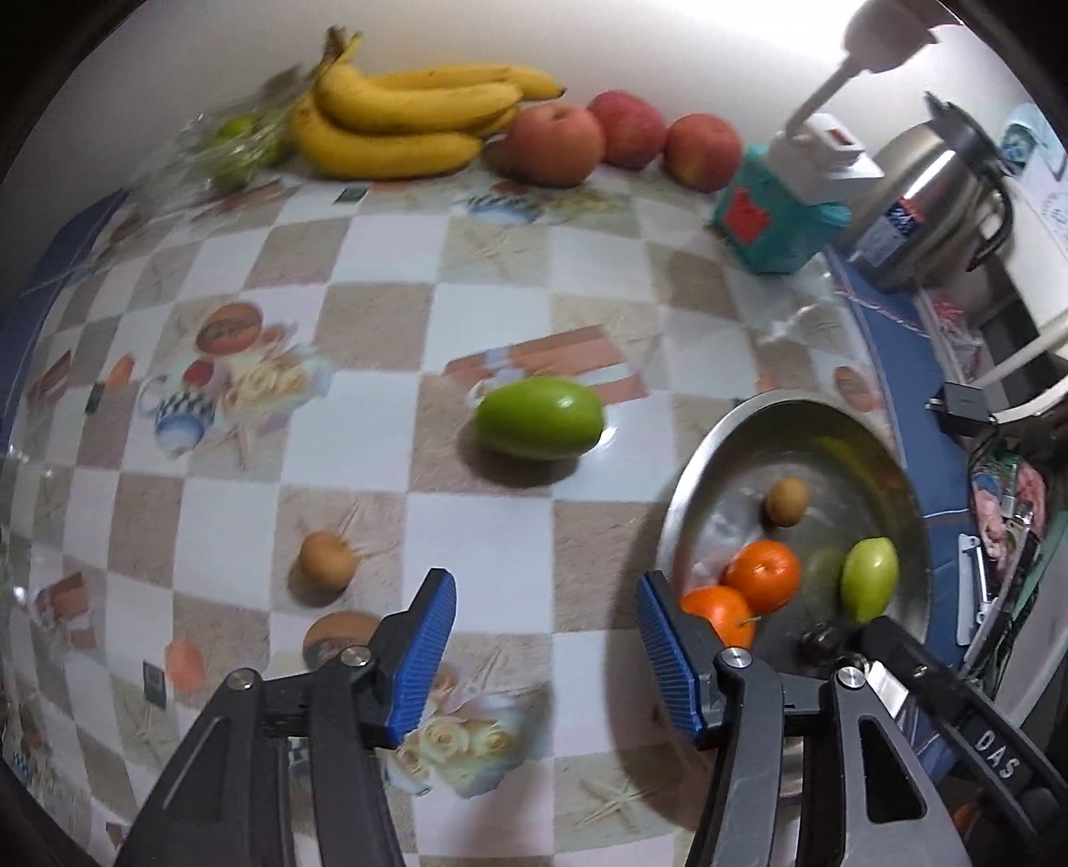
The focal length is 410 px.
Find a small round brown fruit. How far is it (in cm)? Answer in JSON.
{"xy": [787, 498], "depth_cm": 19.0}
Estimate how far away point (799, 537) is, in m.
0.206
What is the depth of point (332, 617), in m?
0.157
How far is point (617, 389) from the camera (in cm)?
21.1
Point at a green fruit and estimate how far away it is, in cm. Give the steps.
Position in the image: (539, 417)
Edges: (475, 418), (603, 418)
Apparent span = 603 − 475 = 128 px
Actual span ≈ 5.5 cm
Depth = focal length × actual span ÷ apparent span = 410 × 5.5 ÷ 128 = 17.6 cm
